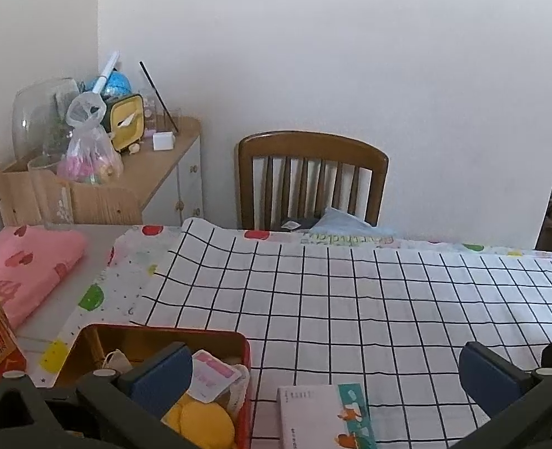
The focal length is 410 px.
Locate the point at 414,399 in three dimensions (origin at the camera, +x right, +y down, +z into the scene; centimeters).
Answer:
(14.3, 18.5, 39.6)

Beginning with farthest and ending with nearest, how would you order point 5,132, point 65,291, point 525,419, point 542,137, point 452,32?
point 542,137 → point 452,32 → point 5,132 → point 65,291 → point 525,419

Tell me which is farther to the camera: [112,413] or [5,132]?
[5,132]

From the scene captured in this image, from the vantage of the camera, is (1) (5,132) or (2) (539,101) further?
(2) (539,101)

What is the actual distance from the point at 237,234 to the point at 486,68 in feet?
3.31

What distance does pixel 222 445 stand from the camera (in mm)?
284

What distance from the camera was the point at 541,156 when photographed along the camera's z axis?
1.27 meters

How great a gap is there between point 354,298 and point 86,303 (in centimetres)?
37.2

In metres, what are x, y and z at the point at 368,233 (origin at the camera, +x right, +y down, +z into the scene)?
(0.262, 0.025, 1.167)

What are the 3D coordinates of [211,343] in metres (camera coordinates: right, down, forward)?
(-0.067, 0.119, 0.409)

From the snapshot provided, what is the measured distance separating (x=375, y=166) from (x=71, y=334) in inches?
36.16

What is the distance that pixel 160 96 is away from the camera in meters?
1.24

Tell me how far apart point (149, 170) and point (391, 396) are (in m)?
0.74

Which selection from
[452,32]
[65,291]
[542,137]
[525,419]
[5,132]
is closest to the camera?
[525,419]

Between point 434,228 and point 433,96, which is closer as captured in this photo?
point 433,96

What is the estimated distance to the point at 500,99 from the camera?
3.926ft

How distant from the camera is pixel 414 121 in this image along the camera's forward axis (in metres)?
1.25

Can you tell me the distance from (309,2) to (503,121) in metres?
0.75

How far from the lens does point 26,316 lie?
49.0 centimetres

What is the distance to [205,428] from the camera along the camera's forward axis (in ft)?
0.96

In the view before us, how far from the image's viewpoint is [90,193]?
2.372 ft

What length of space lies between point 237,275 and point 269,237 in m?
0.13

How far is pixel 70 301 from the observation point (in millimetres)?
533
